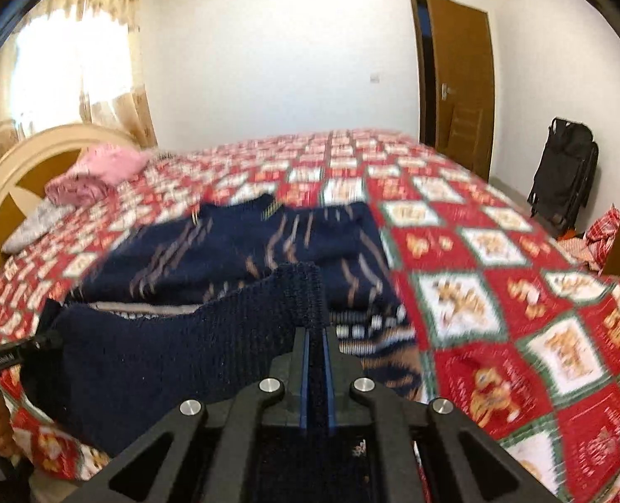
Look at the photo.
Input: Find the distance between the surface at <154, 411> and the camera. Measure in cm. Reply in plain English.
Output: Its depth is about 10.9 cm.
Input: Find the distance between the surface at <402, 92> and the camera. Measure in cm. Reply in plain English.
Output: Its depth is about 200.3 cm.
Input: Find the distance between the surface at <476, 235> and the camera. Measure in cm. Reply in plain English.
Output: Its depth is about 31.3 cm.
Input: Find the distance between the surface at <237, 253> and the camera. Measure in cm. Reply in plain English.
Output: Its depth is about 29.5 cm.
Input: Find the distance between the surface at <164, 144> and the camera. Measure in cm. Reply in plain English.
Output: Its depth is about 201.2 cm.
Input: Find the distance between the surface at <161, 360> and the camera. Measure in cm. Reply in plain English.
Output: Its depth is about 12.7 cm.
